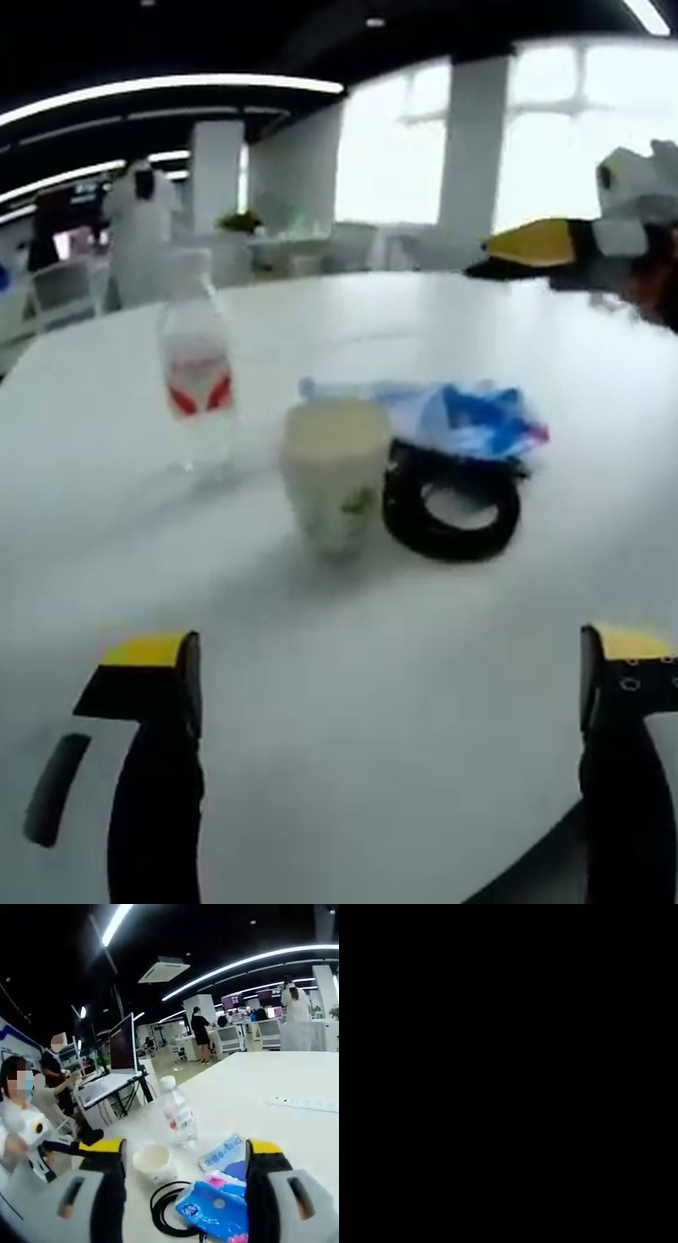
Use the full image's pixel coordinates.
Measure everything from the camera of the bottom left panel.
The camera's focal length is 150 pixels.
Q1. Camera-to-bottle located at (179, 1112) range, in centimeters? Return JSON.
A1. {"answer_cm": 29.5}

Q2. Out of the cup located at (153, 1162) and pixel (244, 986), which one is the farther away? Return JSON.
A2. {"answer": "pixel (244, 986)"}

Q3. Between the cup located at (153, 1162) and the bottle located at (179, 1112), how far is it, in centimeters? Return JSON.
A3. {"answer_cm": 11.4}

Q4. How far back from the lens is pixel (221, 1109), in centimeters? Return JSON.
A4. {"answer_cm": 43.4}

